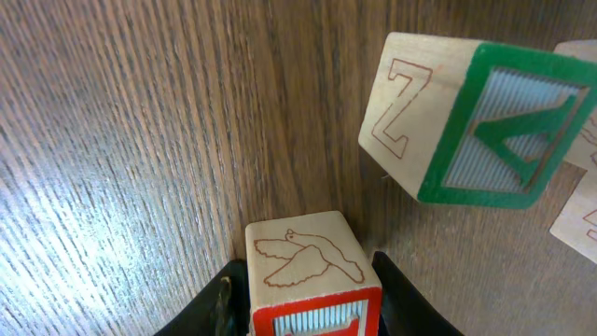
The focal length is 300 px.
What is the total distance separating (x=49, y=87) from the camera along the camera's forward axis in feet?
0.214

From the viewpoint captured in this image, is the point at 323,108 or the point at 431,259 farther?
the point at 431,259

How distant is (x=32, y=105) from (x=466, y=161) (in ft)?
0.301

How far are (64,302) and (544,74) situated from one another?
0.434ft

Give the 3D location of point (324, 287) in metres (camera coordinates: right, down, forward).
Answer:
(0.006, 0.027, 0.069)

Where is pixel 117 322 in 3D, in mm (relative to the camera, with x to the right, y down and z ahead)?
(-59, 50, 97)

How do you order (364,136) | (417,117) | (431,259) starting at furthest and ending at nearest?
(431,259) → (364,136) → (417,117)

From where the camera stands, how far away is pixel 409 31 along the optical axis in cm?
7.5

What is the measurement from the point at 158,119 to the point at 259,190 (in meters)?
0.032

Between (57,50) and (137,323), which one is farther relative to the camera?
(137,323)

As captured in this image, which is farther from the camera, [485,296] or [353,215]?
[485,296]

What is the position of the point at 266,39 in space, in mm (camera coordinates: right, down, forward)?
(-8, -30, 70)

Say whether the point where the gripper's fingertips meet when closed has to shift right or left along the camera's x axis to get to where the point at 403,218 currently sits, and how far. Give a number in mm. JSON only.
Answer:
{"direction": "right", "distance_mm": 36}

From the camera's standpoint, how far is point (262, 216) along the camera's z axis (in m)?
0.091

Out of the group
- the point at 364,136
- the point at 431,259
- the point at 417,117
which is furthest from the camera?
the point at 431,259

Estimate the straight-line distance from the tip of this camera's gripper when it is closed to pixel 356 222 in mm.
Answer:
26

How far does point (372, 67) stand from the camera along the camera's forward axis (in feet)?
0.254

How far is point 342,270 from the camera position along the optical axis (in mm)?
74

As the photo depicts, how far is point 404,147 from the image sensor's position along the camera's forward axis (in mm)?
63

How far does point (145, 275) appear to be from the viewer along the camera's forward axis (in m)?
0.092

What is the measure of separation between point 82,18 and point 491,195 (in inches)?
3.60

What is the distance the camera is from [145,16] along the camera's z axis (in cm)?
6.3

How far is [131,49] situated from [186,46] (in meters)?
0.012

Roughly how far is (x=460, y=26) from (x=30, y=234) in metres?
0.124

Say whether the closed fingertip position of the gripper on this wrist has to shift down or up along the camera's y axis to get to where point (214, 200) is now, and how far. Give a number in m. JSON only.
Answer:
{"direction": "up", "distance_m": 0.025}

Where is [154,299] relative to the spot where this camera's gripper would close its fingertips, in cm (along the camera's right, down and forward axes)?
(-4.5, 0.8, 0.1)

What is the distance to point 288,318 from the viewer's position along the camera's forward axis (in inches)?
2.68
